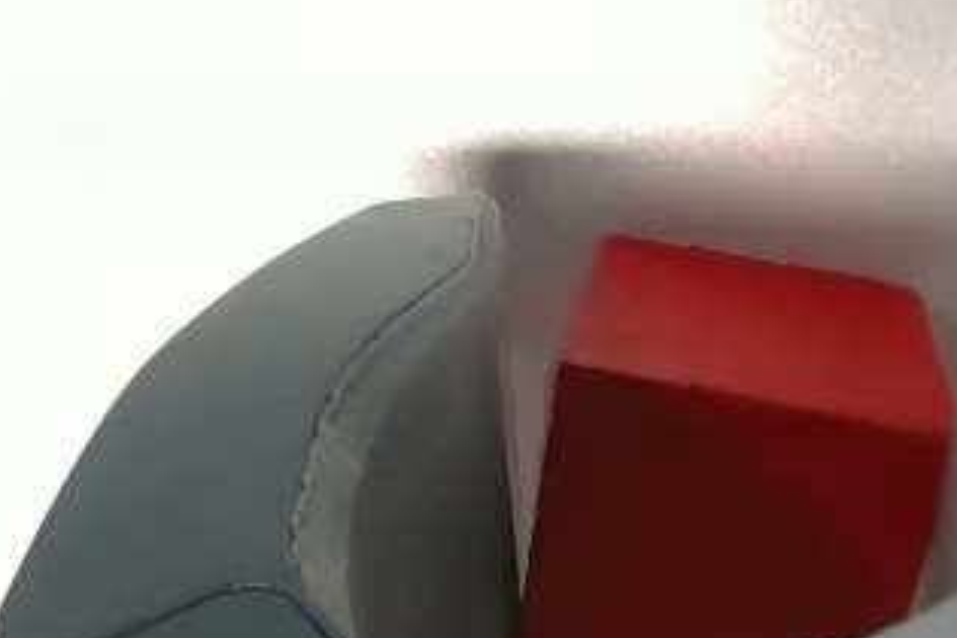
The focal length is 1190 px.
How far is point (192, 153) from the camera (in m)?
0.164
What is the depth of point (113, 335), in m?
0.182
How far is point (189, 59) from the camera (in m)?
0.158
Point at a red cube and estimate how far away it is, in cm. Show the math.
Location: (754, 414)
Edges: (549, 450), (936, 511)
Apparent size = √((936 − 549)² + (511 − 450)²) = 392 px
Real size ≈ 3.7 cm
Distance = focal length × real size / apparent size = 1190 × 3.7 / 392 = 11.2 cm
